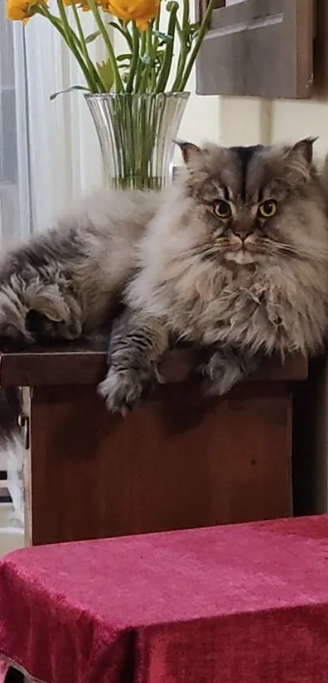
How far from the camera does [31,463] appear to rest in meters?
1.42

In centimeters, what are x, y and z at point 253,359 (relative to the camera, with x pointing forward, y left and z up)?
(139, -12, -2)

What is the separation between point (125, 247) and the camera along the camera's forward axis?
1530mm

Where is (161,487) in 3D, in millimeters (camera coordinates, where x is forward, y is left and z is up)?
(1451, 3, -197)

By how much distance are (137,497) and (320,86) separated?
0.62 meters

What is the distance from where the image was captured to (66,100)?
2.66 m

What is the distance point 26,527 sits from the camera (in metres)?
1.59

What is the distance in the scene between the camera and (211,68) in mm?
1997

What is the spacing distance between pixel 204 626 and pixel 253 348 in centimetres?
50

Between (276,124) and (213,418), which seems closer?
(213,418)

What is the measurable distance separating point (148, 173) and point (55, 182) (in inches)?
35.3

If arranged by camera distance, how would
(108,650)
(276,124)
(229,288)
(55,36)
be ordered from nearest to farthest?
(108,650), (229,288), (276,124), (55,36)

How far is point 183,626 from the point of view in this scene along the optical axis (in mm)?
957

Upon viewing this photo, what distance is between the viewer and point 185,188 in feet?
4.78

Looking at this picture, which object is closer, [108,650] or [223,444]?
[108,650]

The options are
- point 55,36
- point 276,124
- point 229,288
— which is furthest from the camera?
point 55,36

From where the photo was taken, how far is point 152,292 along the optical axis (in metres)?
1.45

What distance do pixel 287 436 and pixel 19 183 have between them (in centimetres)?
144

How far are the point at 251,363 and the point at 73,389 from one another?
236mm

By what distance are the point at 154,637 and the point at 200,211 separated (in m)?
0.64

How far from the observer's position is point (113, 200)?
63.9 inches

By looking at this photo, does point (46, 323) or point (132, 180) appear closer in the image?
point (46, 323)

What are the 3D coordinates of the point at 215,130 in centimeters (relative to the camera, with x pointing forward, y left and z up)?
(228, -11, 45)
